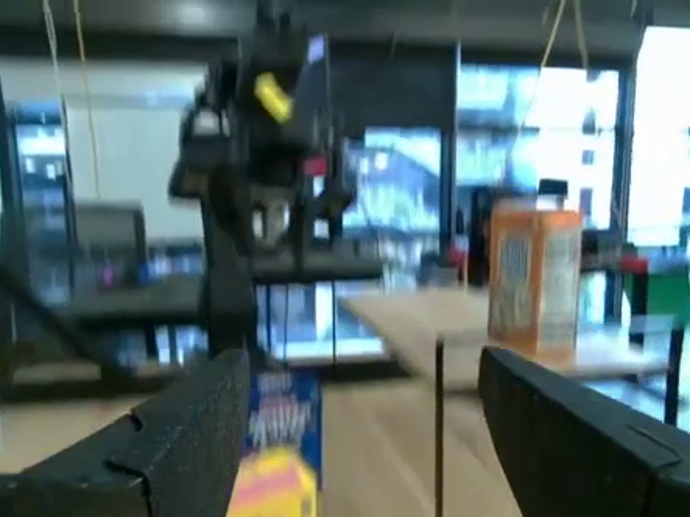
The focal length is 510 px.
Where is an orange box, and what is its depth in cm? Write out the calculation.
Pixel: (536, 231)
Endpoints: (489, 276), (577, 278)
Size in the image = sqrt((577 - 489)^2 + (278 - 276)^2) = 88 px
Real size ≈ 7.8 cm
Distance from the camera = focal length * real size / size in the image = 510 * 7.8 / 88 = 45.2 cm
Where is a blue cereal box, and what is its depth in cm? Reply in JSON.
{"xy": [287, 404], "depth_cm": 43.1}
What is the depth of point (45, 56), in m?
3.298
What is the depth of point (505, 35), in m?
3.759
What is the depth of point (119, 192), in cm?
337.4
